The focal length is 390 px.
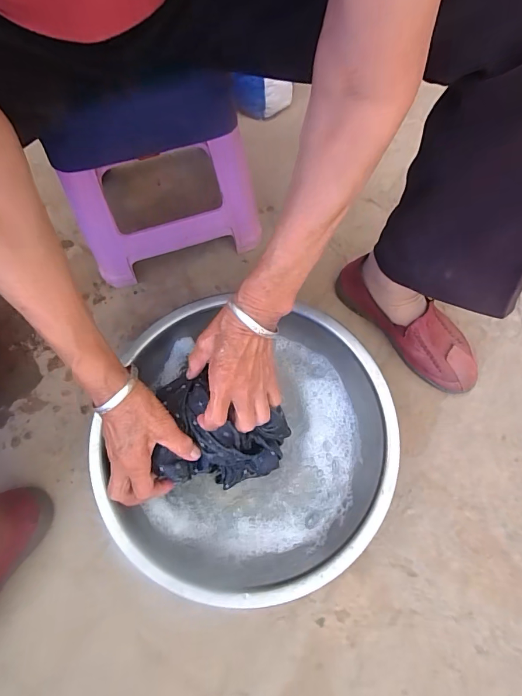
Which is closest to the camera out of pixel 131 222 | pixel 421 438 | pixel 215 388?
pixel 215 388

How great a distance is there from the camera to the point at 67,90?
37.8 centimetres

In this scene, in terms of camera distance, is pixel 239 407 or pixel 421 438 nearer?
pixel 239 407

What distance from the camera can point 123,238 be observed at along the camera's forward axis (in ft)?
1.798

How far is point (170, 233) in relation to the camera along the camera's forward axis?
565mm

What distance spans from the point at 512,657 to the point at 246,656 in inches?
12.12

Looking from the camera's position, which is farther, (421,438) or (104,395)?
(421,438)

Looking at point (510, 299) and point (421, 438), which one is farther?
point (421, 438)

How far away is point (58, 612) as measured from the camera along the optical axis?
475 millimetres

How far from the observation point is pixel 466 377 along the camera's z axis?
0.543m

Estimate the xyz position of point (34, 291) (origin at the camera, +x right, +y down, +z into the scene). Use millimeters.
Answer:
(-184, -46, 314)

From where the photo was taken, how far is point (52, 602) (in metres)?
0.479

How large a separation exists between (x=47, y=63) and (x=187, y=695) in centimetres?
67.4

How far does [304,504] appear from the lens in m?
0.488

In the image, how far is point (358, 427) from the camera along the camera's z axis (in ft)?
1.692

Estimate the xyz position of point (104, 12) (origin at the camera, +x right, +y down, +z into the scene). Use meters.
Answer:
(-0.123, -0.264, 0.304)

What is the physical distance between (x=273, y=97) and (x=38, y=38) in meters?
0.522

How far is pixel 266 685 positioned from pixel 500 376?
19.90 inches

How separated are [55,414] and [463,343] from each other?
604mm

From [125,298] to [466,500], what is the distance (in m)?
0.580

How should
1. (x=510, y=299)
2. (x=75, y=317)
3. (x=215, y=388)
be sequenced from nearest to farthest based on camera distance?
(x=75, y=317), (x=215, y=388), (x=510, y=299)

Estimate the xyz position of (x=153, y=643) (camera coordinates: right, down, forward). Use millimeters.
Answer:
(-128, 353, 463)

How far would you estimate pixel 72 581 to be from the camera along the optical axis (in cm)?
49.0
